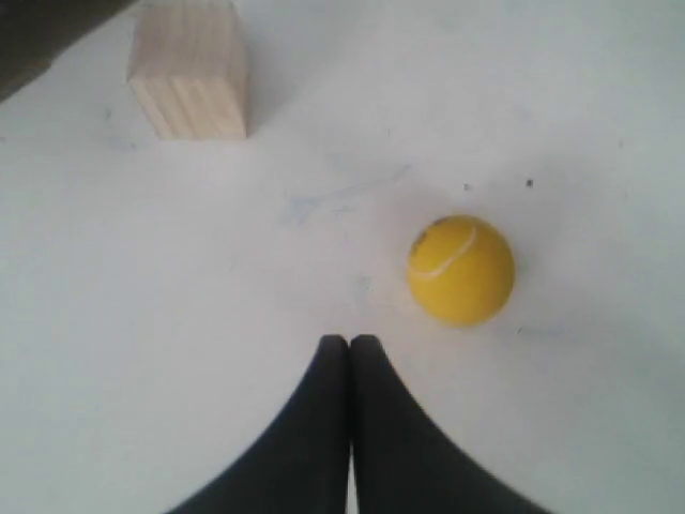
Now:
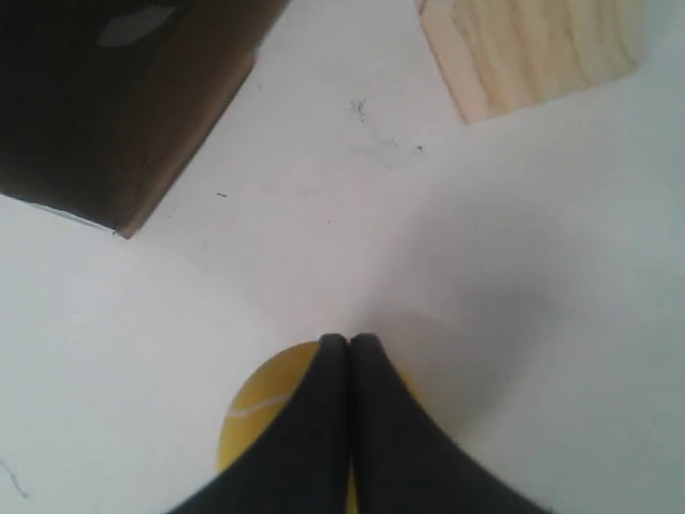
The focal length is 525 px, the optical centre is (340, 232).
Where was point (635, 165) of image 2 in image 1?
[228, 180]
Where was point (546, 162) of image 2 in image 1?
[192, 169]
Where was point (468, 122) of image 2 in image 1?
[162, 139]
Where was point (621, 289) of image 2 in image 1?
[201, 232]
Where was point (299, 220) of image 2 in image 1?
[50, 166]
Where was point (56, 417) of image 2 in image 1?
out of view
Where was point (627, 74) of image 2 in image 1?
[241, 139]
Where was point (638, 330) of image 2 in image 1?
[200, 250]
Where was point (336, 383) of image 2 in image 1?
on the gripper
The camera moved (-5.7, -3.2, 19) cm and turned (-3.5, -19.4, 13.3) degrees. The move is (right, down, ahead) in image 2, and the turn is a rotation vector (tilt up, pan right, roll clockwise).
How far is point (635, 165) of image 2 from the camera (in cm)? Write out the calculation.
In image 1: (228, 180)
Lens distortion: small
With the camera's turn undone = (228, 180) rotated by (3.5, 19.4, -13.3) degrees = (393, 155)
Disparity in x = 393 − 635 = -242 px
Pixels from centre = 393 − 340 = 53 px
Depth = (focal length × move right − pixels from centre × move ahead) ÷ disparity = (525 × (-5.7) − 53 × 19) ÷ (-242) = (-2992.5 − 1007) ÷ (-242) = -3999.5 ÷ (-242) = 16.5 cm
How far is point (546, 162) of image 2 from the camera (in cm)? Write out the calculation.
In image 1: (192, 169)
Lens distortion: small
With the camera's turn undone = (192, 169) rotated by (3.5, 19.4, -13.3) degrees = (358, 154)
Disparity in x = 358 − 546 = -188 px
Pixels from centre = 358 − 340 = 18 px
Depth = (focal length × move right − pixels from centre × move ahead) ÷ disparity = (525 × (-5.7) − 18 × 19) ÷ (-188) = (-2992.5 − 342) ÷ (-188) = -3334.5 ÷ (-188) = 17.7 cm
